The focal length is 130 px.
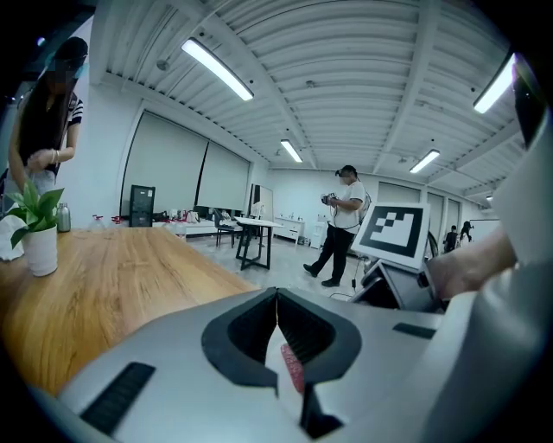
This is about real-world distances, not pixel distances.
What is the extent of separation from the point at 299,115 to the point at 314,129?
1.800 feet

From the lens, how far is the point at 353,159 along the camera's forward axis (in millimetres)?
3490

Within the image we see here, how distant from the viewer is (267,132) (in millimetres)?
3098

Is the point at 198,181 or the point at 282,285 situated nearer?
the point at 282,285

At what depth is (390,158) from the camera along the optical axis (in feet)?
8.96

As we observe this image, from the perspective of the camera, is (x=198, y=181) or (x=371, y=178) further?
(x=371, y=178)

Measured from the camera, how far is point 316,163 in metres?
4.27

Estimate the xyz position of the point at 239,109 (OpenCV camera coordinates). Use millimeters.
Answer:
(-783, -2467, 2251)

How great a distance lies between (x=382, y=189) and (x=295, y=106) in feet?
12.33

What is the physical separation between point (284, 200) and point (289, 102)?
337.6 cm

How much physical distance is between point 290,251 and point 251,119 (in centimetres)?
349.9

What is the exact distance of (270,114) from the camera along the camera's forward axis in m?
2.35

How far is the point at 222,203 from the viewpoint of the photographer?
398.5cm

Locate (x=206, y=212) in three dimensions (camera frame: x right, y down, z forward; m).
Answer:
(-2.035, -0.317, 3.586)

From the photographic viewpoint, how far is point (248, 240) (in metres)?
1.94

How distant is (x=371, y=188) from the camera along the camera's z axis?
3731 millimetres

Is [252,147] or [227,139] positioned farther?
[252,147]

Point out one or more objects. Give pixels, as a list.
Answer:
- potted plant (37, 229)
